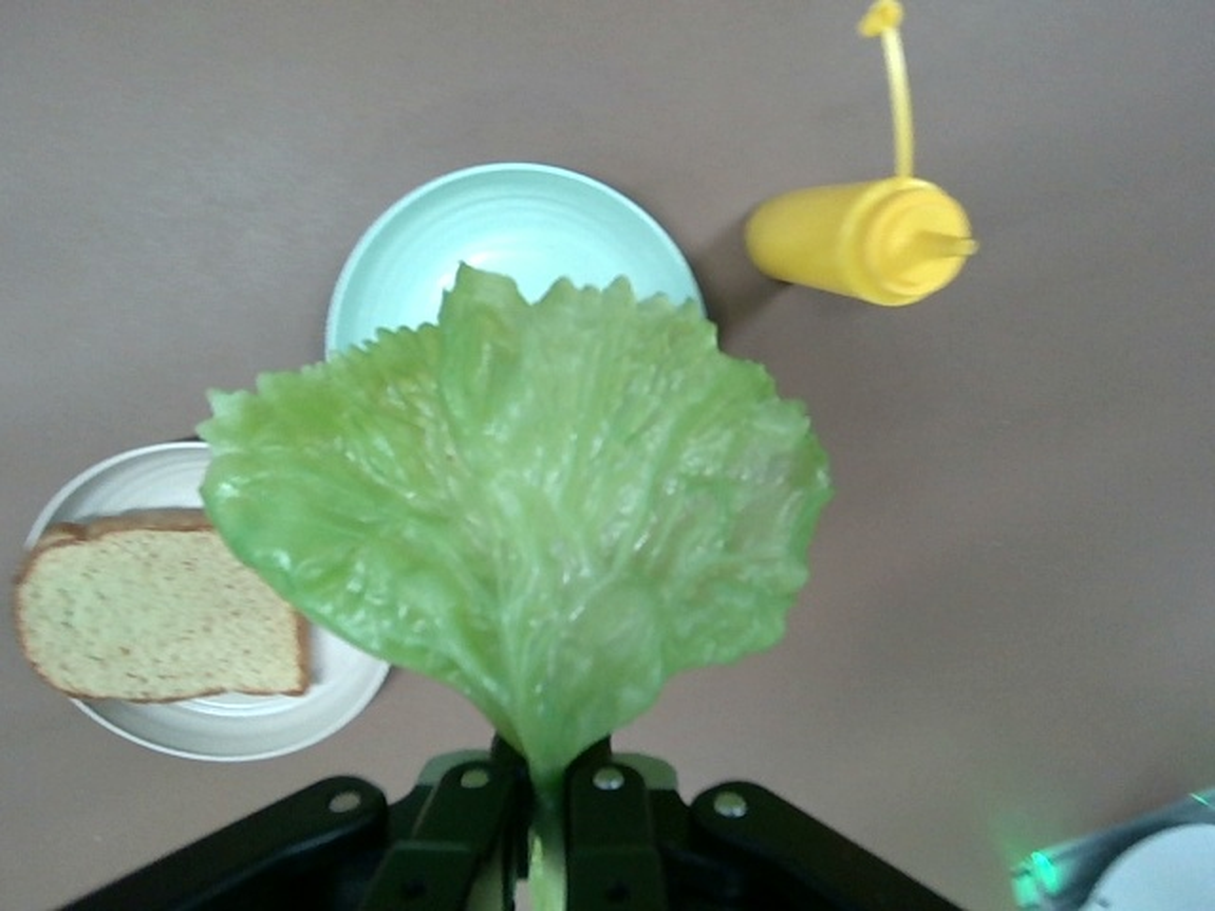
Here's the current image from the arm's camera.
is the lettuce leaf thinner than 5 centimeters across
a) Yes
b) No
b) No
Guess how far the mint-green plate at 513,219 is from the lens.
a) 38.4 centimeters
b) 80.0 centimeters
a) 38.4 centimeters
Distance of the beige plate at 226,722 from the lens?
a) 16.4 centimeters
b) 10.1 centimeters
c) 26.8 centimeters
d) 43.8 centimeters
d) 43.8 centimeters
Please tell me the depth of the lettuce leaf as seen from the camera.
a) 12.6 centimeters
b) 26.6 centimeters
a) 12.6 centimeters
